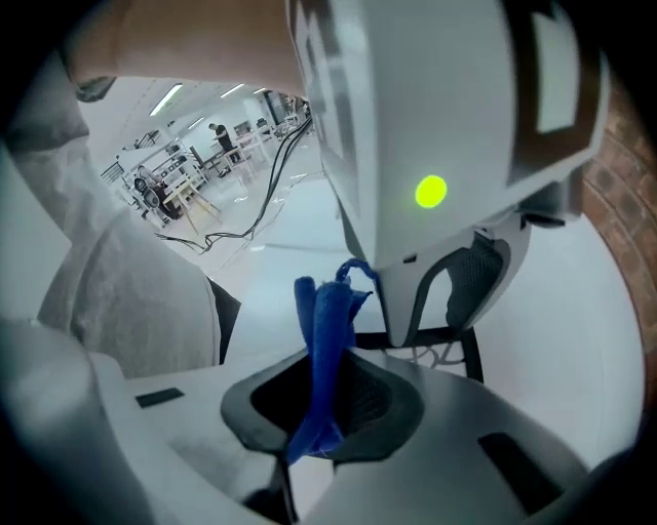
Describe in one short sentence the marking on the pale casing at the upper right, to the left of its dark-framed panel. There is a bright yellow-green round dot on the casing.
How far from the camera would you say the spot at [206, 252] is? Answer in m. About 1.709 m.
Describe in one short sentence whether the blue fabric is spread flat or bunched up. The blue fabric is bunched up.
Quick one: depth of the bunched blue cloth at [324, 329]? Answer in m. About 0.070 m.
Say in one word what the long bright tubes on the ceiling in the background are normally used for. Lighting
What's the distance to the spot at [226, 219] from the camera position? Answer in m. About 2.003 m.
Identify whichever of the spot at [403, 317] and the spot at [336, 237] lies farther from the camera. The spot at [336, 237].
